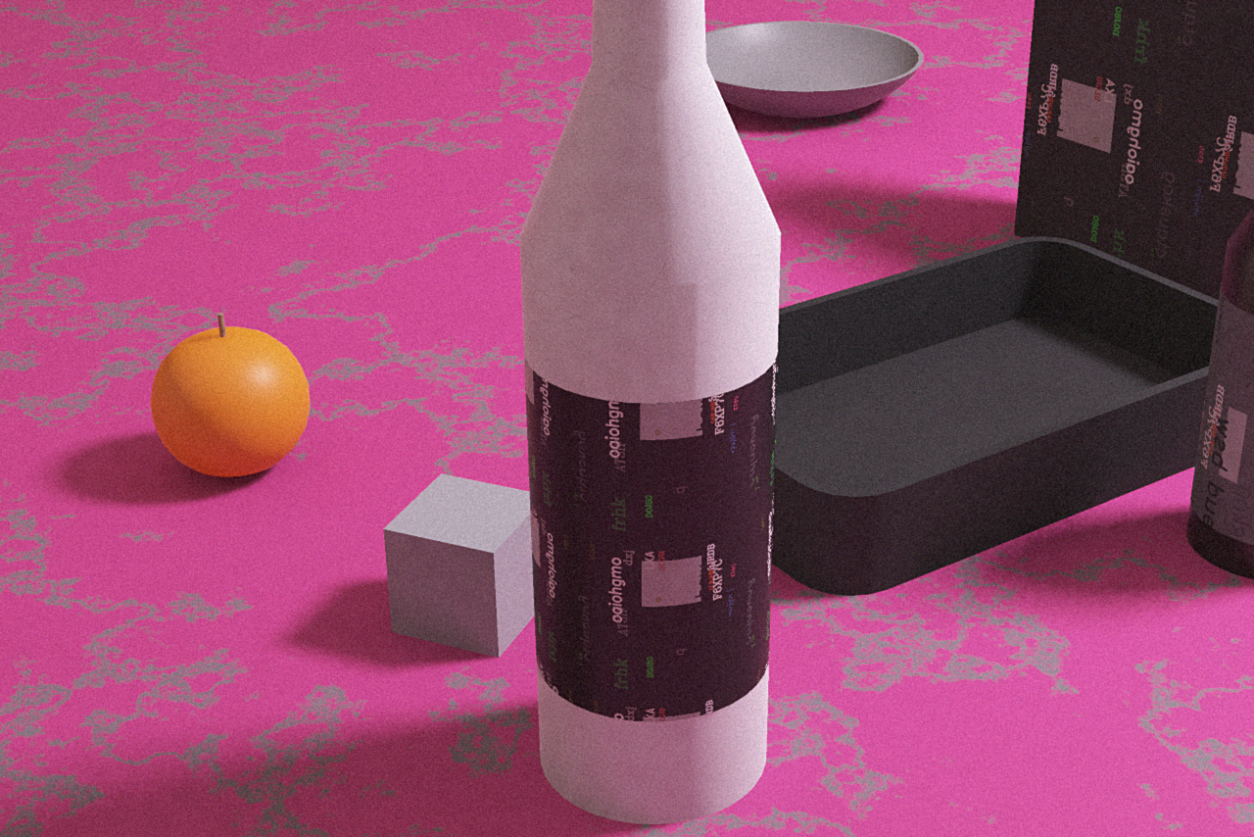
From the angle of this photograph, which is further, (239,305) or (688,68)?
(239,305)

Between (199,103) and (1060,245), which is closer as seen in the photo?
(1060,245)

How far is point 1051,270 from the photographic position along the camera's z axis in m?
0.929

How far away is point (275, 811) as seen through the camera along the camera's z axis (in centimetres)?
61.3

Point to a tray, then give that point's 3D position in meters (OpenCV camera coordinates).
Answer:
[970, 390], at (0.157, -0.013, 0.870)

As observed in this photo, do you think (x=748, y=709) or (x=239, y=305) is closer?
(x=748, y=709)

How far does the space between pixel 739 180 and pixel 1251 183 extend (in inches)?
18.50

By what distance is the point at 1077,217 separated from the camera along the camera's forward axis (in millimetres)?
1006

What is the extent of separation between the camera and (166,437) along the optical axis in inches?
31.04

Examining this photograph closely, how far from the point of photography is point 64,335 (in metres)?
0.942

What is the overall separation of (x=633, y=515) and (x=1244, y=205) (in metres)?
0.490

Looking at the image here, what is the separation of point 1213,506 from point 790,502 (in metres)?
0.164

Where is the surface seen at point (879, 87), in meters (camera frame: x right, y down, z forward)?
(0.158, -0.208, 1.194)

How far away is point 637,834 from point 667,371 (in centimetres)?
16.0

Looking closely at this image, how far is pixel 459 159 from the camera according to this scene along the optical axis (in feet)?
3.830

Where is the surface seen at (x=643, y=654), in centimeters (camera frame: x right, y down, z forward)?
(0.5, 7.1, 57.5)

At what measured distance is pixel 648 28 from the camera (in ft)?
1.672

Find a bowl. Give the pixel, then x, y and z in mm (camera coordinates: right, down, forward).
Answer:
(807,67), at (124, -241, 1305)

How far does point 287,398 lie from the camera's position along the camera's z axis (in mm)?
788
